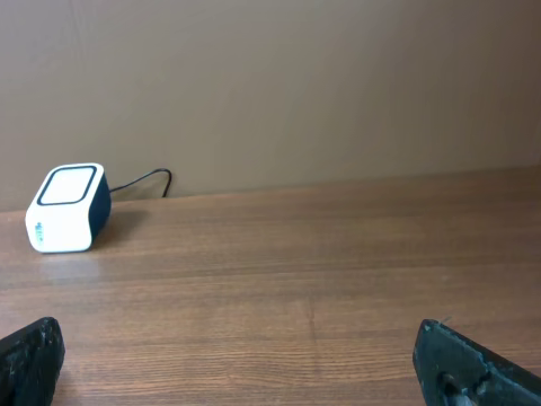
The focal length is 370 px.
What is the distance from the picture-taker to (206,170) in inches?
24.37

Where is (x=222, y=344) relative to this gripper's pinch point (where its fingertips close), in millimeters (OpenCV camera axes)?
(-35, 94, 234)

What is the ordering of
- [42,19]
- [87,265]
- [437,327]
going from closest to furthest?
[437,327], [87,265], [42,19]

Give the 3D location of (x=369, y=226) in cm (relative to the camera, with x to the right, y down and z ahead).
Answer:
(13.2, 3.1, 50.9)

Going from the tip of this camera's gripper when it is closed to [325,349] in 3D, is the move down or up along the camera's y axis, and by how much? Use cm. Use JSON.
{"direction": "down", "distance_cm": 9.2}

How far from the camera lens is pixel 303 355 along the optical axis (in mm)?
316

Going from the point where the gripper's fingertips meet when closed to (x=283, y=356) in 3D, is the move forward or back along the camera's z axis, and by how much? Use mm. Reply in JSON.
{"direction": "forward", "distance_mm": 221}

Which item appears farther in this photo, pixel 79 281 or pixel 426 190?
pixel 426 190

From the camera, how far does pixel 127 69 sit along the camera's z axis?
0.539 meters

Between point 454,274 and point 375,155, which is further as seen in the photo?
point 375,155

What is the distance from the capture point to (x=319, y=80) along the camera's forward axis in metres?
0.572

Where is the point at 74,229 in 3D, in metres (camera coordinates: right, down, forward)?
(-0.260, 0.035, 0.463)

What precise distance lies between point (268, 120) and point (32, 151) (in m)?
0.400

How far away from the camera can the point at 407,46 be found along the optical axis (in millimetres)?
562

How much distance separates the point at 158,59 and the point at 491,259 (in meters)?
0.514

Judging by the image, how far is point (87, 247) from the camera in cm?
47.6

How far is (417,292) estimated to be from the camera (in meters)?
0.385

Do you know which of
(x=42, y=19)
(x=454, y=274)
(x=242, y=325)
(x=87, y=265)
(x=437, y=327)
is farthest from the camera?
(x=42, y=19)

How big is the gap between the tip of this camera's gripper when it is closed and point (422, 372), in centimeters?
4.7

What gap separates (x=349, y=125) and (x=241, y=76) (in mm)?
192

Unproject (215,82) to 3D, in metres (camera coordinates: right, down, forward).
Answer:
(-0.085, -0.186, 0.560)

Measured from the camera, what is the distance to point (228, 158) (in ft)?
2.009

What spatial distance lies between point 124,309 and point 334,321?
0.704 feet

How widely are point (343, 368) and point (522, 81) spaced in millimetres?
550

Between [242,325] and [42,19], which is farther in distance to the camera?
[42,19]

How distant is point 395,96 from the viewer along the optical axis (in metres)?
0.593

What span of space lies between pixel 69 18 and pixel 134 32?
0.095 metres
